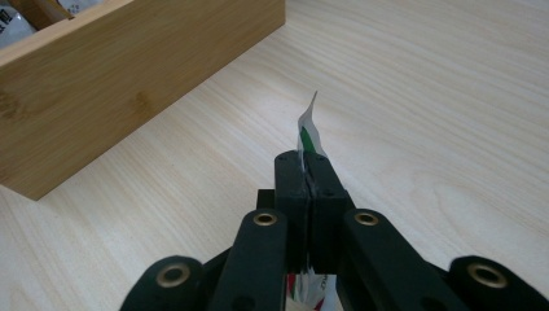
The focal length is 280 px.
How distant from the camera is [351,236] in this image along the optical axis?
0.216ft

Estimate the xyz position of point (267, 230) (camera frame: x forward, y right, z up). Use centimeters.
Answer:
(6.7, -0.2, -1.8)

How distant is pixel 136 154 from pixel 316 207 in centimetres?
14.7

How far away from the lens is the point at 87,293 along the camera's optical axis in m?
0.14

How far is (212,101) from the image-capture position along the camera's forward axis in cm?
20.5

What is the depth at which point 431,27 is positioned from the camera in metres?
0.24

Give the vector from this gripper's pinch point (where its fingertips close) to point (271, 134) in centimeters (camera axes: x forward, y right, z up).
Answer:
(7.5, -1.1, 2.1)

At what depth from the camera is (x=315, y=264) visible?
8.1cm

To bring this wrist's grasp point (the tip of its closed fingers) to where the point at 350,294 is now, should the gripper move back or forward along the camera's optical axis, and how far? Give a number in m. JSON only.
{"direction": "back", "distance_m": 0.043}

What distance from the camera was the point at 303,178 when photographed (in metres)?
0.09

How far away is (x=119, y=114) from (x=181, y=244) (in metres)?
0.09

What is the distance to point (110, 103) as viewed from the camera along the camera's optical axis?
168 mm

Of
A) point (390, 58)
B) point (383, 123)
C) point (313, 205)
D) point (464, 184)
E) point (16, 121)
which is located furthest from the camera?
point (390, 58)

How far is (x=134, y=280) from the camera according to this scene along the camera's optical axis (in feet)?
0.46

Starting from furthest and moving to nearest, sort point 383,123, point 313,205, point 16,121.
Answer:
point 383,123
point 16,121
point 313,205

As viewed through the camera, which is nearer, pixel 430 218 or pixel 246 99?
pixel 430 218

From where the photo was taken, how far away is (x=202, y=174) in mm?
172

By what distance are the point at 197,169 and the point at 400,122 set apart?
13.6cm

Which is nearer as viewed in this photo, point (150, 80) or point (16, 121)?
point (16, 121)

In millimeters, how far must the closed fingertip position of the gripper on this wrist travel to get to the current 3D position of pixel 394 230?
52

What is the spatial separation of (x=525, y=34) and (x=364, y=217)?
0.27 metres

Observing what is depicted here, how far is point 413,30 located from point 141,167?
0.798 ft

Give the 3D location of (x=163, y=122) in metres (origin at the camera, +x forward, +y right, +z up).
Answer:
(0.196, -0.077, 0.023)

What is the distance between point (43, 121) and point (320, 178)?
0.15 meters

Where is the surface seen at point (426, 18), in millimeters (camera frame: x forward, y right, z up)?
(250, 137, 122)

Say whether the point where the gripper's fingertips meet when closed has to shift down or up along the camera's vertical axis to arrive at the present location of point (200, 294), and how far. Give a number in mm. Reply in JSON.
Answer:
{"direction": "down", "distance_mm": 21}

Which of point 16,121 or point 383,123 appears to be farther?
point 383,123
